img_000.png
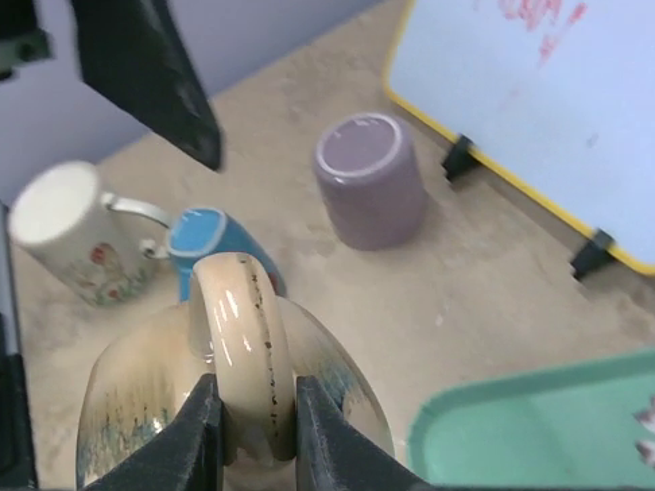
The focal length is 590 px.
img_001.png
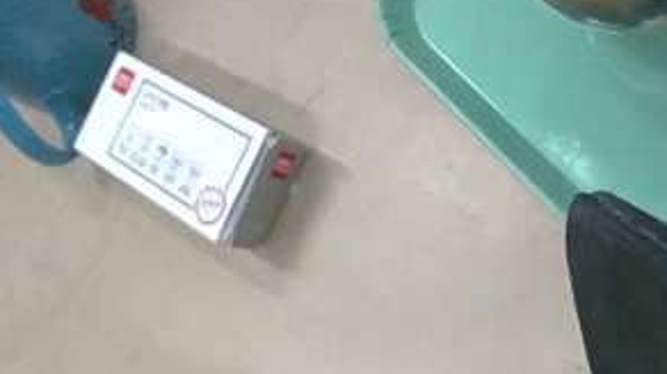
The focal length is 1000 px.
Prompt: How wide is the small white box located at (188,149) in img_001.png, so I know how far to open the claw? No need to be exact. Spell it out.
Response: Five centimetres.

